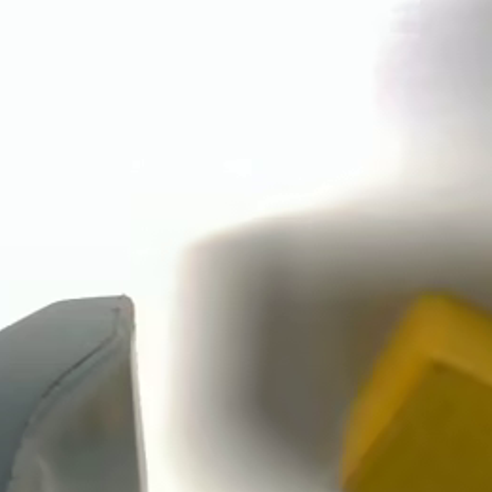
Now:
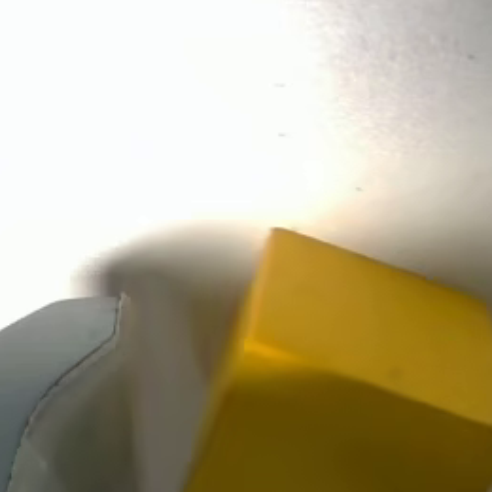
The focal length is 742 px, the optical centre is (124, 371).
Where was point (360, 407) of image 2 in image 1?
[474, 404]
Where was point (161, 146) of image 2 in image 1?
[330, 213]
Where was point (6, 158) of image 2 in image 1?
[210, 207]
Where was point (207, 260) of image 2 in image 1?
[347, 299]
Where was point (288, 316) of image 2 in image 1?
[425, 340]
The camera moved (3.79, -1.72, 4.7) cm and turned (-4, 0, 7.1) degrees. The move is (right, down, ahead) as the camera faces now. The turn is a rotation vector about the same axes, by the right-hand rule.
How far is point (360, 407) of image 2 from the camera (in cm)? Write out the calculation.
Same point in image 1: (474, 404)
Lens distortion: small
Without the rotation = (474, 404) rotated by (4, 0, -7.1) degrees = (473, 309)
Parallax in x = 473 - 360 = 113 px
Pixels from centre = 473 - 124 = 349 px
Depth = (focal length * move right - pixels from centre * move ahead) / parallax = (742 * 3.79 - 349 * 4.7) / 113 = (2812.18 - 1640.3) / 113 = 1171.88 / 113 = 10.4 cm
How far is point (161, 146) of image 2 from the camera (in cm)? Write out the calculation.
Same point in image 1: (330, 213)
Lens distortion: small
Without the rotation = (330, 213) rotated by (4, 0, -7.1) degrees = (309, 133)
Parallax in x = 309 - 161 = 148 px
Pixels from centre = 309 - 124 = 185 px
Depth = (focal length * move right - pixels from centre * move ahead) / parallax = (742 * 3.79 - 185 * 4.7) / 148 = (2812.18 - 869.5) / 148 = 1942.68 / 148 = 13.1 cm
